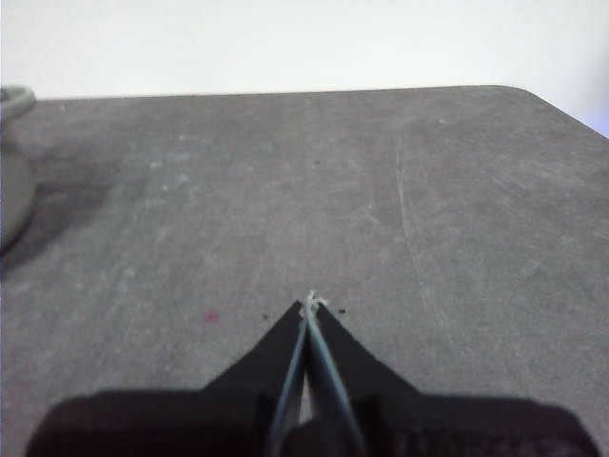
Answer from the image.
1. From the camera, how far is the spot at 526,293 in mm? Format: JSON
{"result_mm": 308}
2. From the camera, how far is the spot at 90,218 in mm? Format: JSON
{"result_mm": 396}
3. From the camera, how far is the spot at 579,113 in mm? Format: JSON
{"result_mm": 776}
